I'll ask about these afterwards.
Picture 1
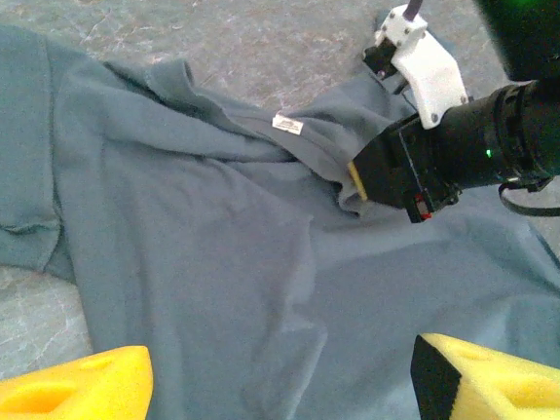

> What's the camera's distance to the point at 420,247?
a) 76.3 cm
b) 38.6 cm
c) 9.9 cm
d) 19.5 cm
b
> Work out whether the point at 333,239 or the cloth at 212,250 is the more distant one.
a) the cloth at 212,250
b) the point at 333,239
b
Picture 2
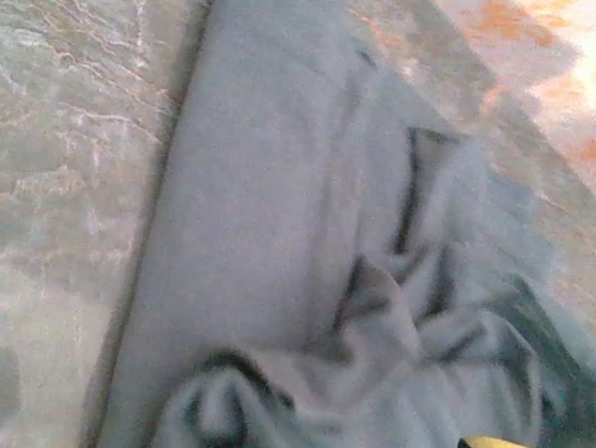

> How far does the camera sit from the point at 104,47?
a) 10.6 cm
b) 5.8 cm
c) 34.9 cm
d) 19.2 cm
d
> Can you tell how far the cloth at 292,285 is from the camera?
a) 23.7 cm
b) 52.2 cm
a
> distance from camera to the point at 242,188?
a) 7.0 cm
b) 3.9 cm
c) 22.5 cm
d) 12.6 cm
c
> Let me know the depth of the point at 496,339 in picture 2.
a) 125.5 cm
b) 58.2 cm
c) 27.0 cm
c
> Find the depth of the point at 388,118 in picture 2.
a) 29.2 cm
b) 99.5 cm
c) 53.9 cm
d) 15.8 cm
a
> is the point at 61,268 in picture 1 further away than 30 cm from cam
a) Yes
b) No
b
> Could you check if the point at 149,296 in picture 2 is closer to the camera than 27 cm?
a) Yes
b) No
a
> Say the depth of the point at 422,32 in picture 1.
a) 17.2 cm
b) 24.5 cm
b
